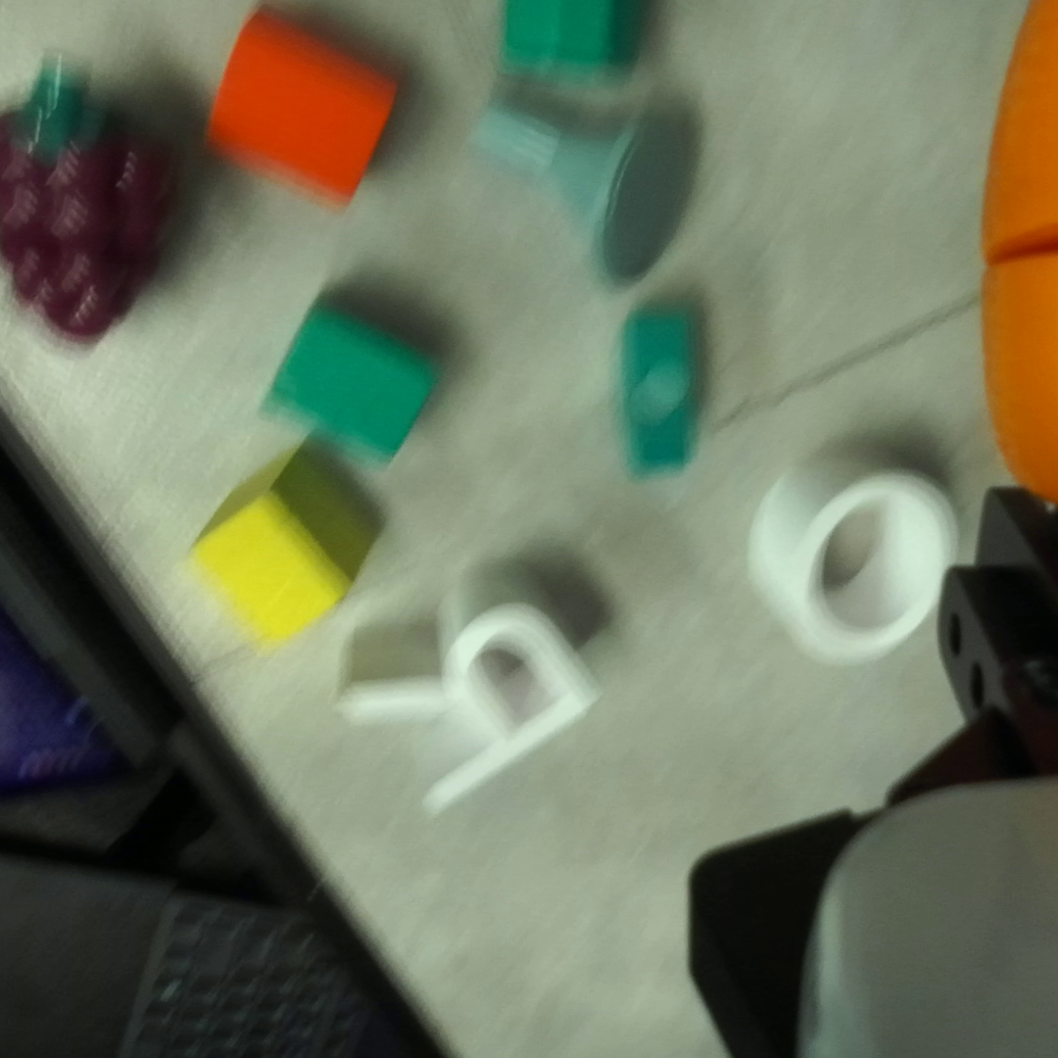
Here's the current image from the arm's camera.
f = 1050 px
> Hey, how wide's the green block at [355, 380] in cm? Return JSON.
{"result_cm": 4.1}
> Work out how far the green block at [355, 380] is from the camera's viewpoint. Measure in cm. Return JSON.
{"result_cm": 31.1}
